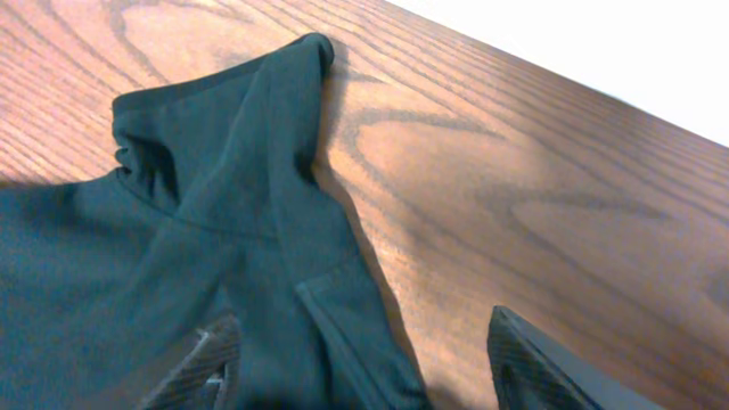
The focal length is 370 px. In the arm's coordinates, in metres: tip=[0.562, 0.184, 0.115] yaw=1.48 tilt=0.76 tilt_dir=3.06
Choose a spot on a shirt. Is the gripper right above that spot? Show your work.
Shirt: at (263, 229)
Where the gripper would land: (363, 334)
Offset right in the image ≈ -0.062 m
Offset up in the image ≈ 0.061 m
Image right, in the arm's axes = (cos(yaw), sin(yaw)) = (cos(1.48), sin(1.48)) = (0.091, 0.996)
Image up, in the arm's axes = (-sin(yaw), cos(yaw)) = (-0.996, 0.091)
Move = offset right * image right + offset up * image up = -0.062 * (0.091, 0.996) + 0.061 * (-0.996, 0.091) = (-0.066, -0.056) m
Target = tip + move = (0.562, 0.184) + (-0.066, -0.056) = (0.496, 0.128) m
Length of the move = sqrt((-0.066)^2 + (-0.056)^2) = 0.087 m
Lined up (within 0.02 m)? 0.087 >= 0.02, so no
